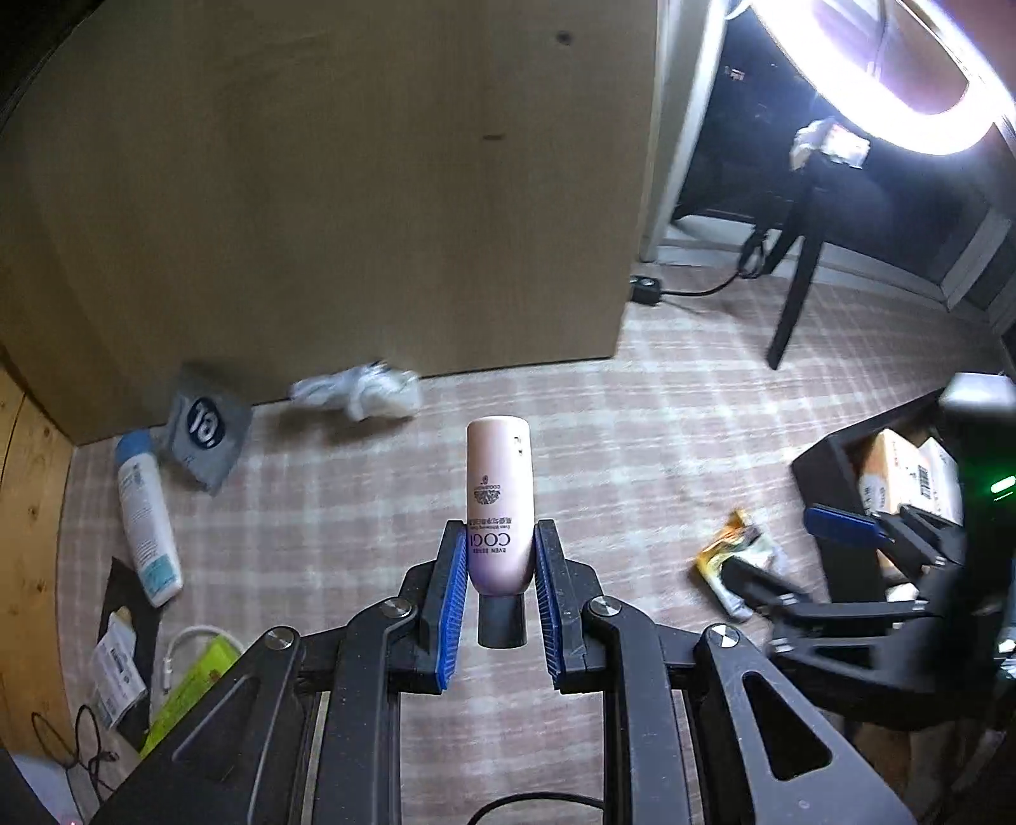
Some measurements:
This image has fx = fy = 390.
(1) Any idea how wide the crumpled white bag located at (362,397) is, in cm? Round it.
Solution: 3 cm
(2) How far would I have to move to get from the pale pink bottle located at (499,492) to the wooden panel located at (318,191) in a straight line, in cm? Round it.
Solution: 16 cm
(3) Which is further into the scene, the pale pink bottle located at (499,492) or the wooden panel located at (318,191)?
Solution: The wooden panel
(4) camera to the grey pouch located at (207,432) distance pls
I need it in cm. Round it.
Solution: 21 cm
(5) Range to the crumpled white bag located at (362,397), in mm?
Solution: 209 mm
